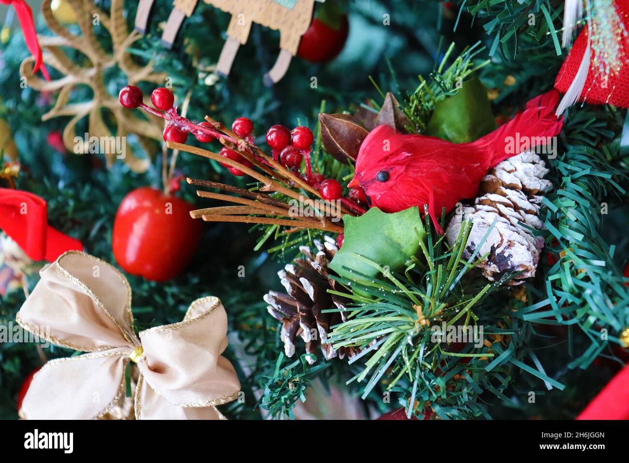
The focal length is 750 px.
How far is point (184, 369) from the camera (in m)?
0.34
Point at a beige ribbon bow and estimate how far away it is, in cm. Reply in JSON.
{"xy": [113, 343], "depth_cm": 36.7}
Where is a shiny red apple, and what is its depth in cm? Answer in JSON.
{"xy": [155, 234], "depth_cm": 42.7}
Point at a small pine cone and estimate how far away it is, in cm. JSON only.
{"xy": [510, 213], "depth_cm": 33.2}
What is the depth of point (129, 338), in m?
0.37
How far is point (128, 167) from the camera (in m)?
0.48
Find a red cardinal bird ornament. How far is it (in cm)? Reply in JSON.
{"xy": [446, 160], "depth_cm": 33.8}
